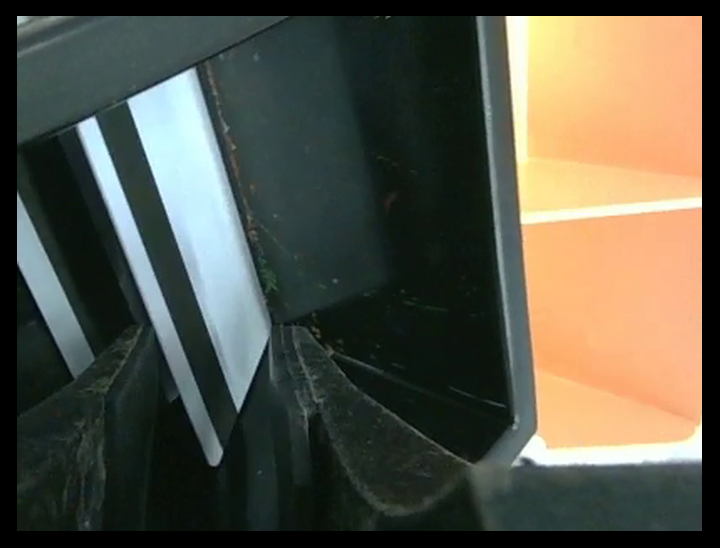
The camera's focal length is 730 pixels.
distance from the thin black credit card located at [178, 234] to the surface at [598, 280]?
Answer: 14.5 cm
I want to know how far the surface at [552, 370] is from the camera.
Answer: 27.5 cm
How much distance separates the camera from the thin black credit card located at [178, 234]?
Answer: 16.5 cm
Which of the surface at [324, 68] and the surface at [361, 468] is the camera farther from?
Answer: the surface at [324, 68]
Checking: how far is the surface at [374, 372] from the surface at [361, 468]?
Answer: 10.7 cm
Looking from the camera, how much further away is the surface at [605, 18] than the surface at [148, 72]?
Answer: 14.1 cm
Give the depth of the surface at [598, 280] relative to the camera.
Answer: 24.9 cm
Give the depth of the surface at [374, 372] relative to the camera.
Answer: 18.4 cm
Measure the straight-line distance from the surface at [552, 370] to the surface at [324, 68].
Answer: 16.9 cm
